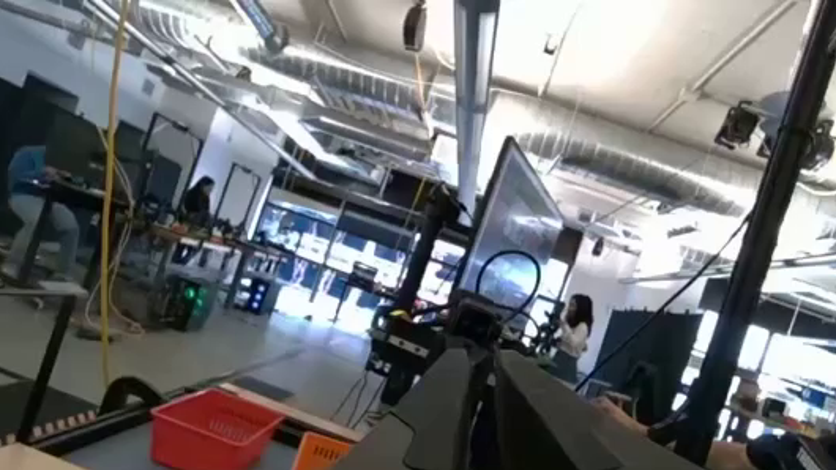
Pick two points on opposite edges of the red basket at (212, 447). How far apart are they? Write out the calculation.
True span ≈ 13.6 cm
Opposite edges: (153, 431), (273, 431)
Span in the image = 273 − 153 = 120 px
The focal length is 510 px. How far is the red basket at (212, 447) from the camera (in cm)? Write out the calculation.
Distance = focal length × true span / span in the image = 510 × 13.6 / 120 = 57.8 cm
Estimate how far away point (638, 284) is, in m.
4.979
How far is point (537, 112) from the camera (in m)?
3.817
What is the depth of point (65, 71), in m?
4.315
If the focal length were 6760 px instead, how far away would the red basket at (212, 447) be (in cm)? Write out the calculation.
Distance = focal length × true span / span in the image = 6760 × 13.6 / 120 = 766.1 cm
